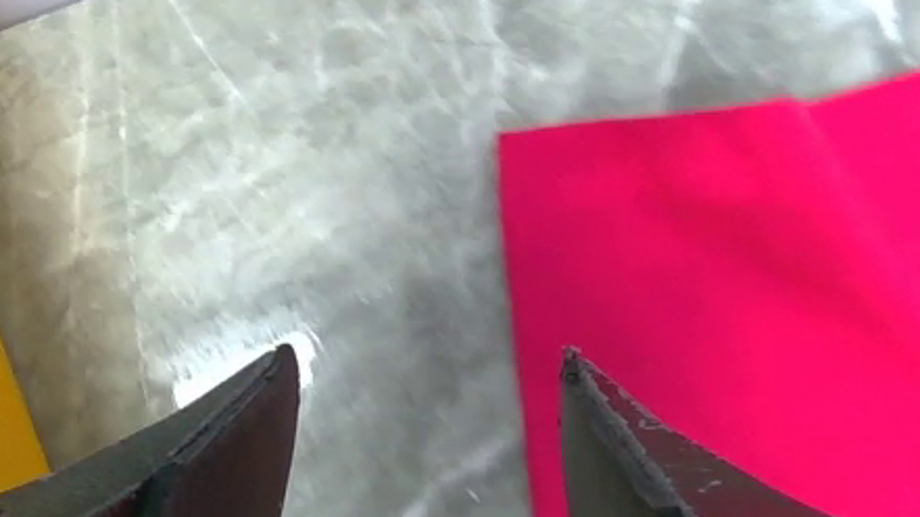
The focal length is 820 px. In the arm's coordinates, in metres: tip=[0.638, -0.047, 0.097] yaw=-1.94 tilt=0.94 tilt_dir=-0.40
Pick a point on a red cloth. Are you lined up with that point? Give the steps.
Red cloth: pixel (862, 292)
Where the gripper would land if it went straight down: (427, 357)
Offset right in the picture ≈ 0.119 m
Offset up in the picture ≈ 0.018 m
Picture right, in the arm's axes = (cos(yaw), sin(yaw)) = (cos(-1.94), sin(-1.94)) = (-0.361, -0.933)
Picture up, in the arm's axes = (-sin(yaw), cos(yaw)) = (0.933, -0.361)
Move = offset right × picture right + offset up × picture up = 0.119 × (-0.361, -0.933) + 0.018 × (0.933, -0.361) = (-0.026, -0.118) m
Goal = tip + move = (0.638, -0.047) + (-0.026, -0.118) = (0.612, -0.165) m
Length of the move = √((-0.026)² + (-0.118)²) = 0.121 m
Lined up (within 0.02 m)? 0.121 ≥ 0.02, so no
